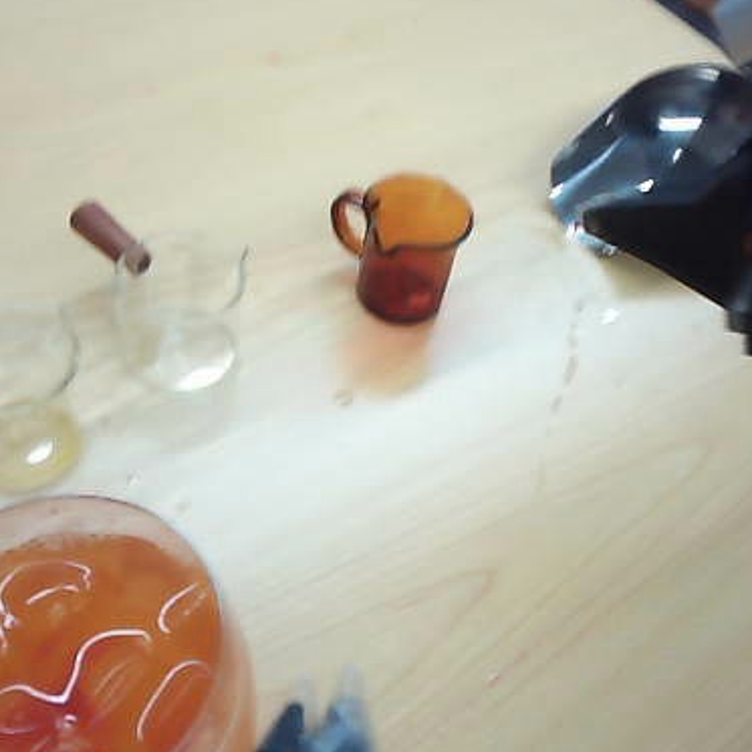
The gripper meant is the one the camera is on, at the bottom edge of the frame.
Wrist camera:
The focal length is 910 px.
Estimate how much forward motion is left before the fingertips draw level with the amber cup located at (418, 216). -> Roughly 40.3cm
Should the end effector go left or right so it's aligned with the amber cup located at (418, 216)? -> Right
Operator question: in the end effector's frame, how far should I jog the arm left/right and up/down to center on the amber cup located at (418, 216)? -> Right: 1.4cm, down: 8.3cm
